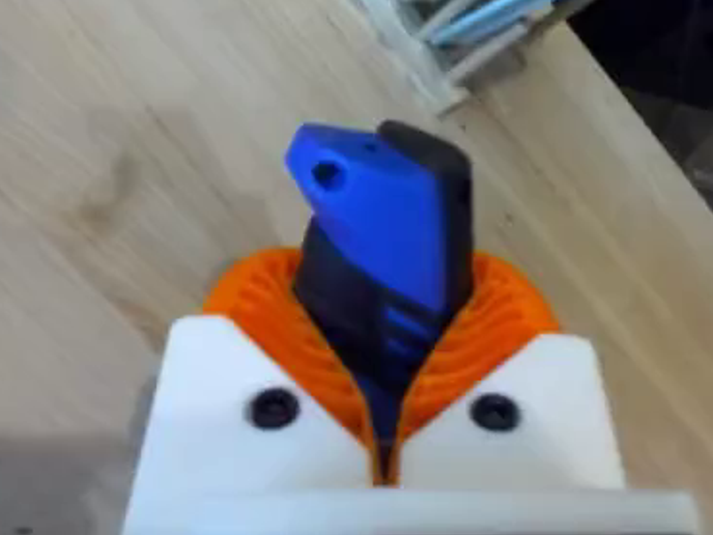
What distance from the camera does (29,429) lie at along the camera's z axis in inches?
9.60

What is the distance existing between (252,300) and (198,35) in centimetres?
19.0

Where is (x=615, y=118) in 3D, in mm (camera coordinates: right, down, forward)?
(164, -95, 444)

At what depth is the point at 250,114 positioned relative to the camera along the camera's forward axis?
1.039 ft

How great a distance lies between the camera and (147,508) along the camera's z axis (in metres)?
0.12

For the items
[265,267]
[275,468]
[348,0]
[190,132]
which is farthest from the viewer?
[348,0]

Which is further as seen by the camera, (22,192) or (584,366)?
(22,192)

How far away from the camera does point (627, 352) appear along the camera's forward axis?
396 mm

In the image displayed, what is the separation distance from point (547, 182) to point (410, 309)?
25.3 centimetres

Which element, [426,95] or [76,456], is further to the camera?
[426,95]

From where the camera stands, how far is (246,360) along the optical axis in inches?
5.87

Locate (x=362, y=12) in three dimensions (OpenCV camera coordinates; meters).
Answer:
(0.003, -0.133, 0.364)

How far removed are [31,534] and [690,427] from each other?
1.121 feet

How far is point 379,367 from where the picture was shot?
0.574 ft

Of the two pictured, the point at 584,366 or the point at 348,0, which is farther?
the point at 348,0

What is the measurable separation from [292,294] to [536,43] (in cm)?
31.3

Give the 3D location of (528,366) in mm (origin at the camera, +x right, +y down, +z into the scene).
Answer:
(37, 21, 155)

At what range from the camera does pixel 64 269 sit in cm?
26.2

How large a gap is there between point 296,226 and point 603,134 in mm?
225

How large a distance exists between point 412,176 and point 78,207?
0.16 m

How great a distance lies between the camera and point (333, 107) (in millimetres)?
340

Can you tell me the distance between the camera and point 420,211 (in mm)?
165

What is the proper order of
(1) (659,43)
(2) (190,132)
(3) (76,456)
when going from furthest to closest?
(1) (659,43) → (2) (190,132) → (3) (76,456)
